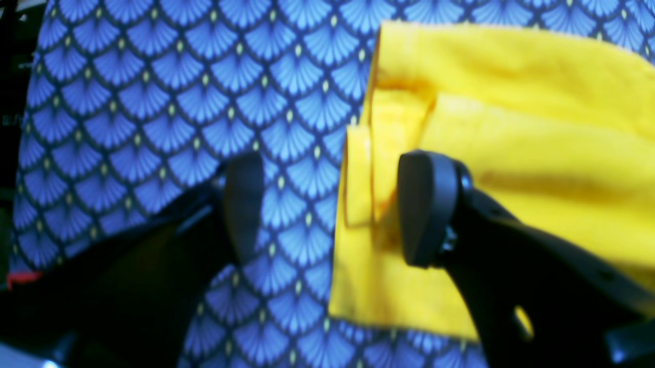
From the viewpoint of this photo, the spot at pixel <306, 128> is 166 millimeters away.
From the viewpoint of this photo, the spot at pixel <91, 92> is 177 millimeters away.
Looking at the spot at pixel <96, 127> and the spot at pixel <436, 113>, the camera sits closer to the spot at pixel <436, 113>.
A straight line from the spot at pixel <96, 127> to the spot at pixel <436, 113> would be 209 millimeters long.
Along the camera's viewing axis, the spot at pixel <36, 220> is 176 millimeters out.
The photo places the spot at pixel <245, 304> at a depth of 164 millimeters.
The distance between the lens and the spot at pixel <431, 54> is 147 millimeters.
